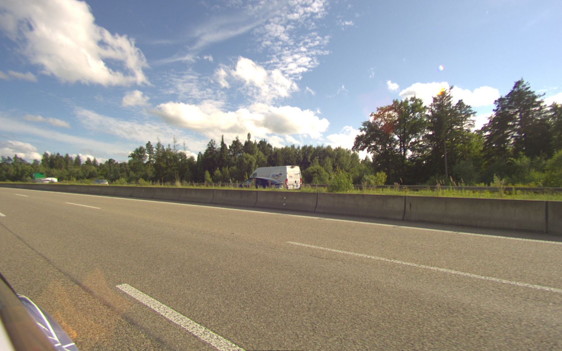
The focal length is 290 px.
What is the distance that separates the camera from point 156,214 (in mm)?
12064

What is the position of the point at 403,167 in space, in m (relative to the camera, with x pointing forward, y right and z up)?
(69.43, 30.25, 1.68)

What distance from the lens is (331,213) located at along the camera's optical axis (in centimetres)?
1134

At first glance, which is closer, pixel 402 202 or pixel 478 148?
pixel 402 202

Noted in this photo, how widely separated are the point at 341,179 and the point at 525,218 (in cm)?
627

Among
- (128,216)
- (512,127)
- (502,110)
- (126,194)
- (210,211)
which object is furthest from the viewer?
(502,110)

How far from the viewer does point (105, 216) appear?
38.3ft

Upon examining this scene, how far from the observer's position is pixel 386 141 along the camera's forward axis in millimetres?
67477

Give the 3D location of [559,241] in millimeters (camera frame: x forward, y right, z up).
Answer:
(6371, 6170, -1426)

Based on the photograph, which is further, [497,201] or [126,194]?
[126,194]

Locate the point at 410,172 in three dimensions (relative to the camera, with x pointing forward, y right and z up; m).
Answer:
(68.39, 31.31, 0.54)

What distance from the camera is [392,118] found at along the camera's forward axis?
75.7m

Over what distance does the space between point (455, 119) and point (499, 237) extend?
65.5m

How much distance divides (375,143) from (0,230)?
75803 millimetres

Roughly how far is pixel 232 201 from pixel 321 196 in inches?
215

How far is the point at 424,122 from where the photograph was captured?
63.0 meters

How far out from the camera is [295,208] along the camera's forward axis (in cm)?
1255

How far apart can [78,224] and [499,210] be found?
508 inches

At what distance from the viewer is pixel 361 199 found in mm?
10782

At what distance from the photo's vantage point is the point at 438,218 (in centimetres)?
892

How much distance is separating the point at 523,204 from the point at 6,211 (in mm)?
20205

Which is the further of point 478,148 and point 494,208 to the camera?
point 478,148

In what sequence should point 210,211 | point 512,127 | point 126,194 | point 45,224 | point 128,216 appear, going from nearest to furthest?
point 45,224 < point 128,216 < point 210,211 < point 126,194 < point 512,127
